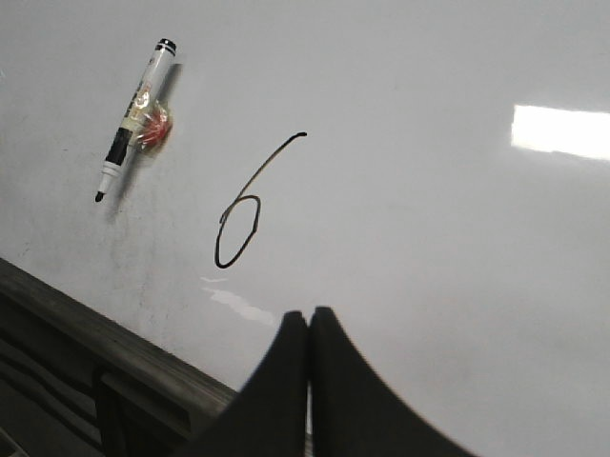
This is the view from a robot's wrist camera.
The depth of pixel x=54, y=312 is 362 millimeters.
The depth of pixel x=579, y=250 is 220 millimeters.
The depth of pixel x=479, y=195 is 248 millimeters.
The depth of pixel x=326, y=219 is 286 millimeters.
